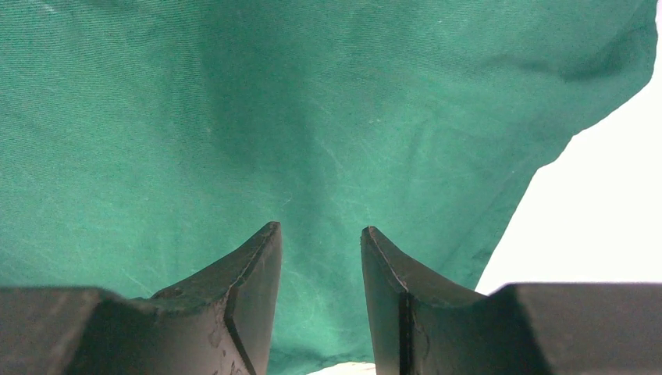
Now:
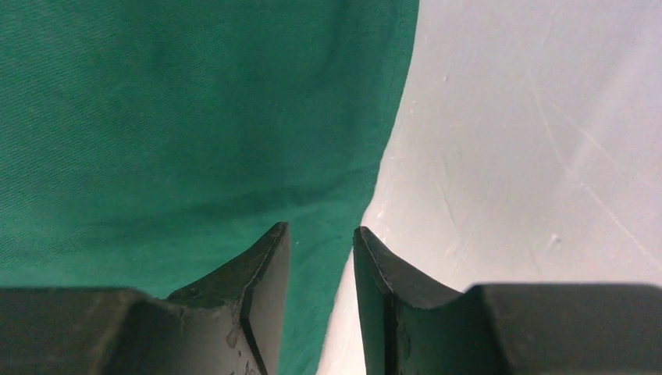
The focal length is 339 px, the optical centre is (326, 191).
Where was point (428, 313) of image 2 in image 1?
on the gripper
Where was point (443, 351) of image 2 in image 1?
on the gripper
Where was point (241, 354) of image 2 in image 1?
on the gripper
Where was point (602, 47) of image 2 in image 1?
out of view
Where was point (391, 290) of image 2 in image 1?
on the gripper
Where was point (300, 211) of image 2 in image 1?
[519, 159]
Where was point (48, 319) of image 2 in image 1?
on the gripper
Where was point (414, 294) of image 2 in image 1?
on the gripper
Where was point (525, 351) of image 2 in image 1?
on the gripper
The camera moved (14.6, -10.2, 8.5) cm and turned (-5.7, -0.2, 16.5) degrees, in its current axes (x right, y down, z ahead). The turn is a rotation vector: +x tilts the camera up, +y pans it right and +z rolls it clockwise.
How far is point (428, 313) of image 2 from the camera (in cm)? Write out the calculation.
Same point in image 1: it moves with the camera, so can't triangulate
Depth ≈ 4.4 cm
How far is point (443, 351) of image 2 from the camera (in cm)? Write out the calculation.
Same point in image 1: it moves with the camera, so can't triangulate
Depth ≈ 4.5 cm
